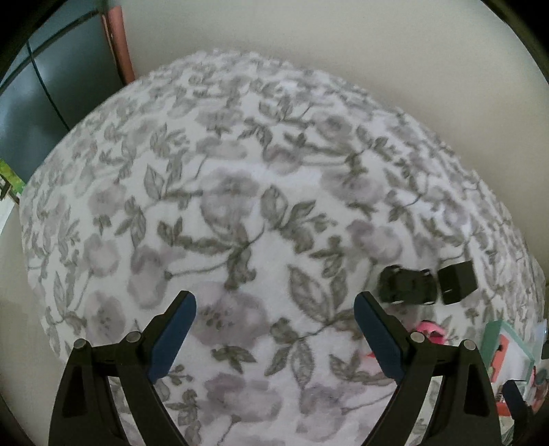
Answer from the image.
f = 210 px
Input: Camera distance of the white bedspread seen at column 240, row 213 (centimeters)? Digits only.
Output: 20.2
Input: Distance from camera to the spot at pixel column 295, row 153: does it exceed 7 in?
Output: Yes
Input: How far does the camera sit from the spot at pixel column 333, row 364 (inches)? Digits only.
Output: 6.0
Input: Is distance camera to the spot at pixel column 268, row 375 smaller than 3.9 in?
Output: No
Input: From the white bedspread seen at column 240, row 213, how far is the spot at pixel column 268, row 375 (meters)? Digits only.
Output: 0.150
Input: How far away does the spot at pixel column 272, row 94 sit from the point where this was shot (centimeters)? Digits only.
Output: 29.7
